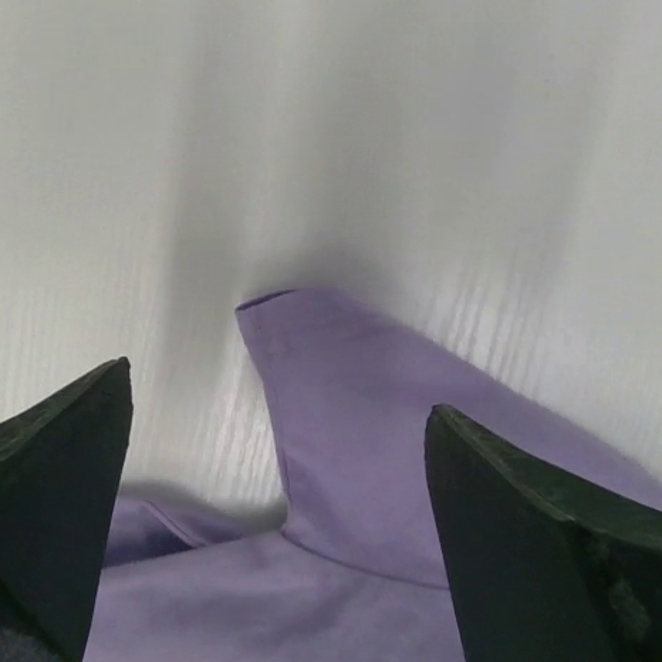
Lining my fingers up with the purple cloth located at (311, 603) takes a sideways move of 14 millimetres right.
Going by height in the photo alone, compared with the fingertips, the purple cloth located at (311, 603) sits lower.
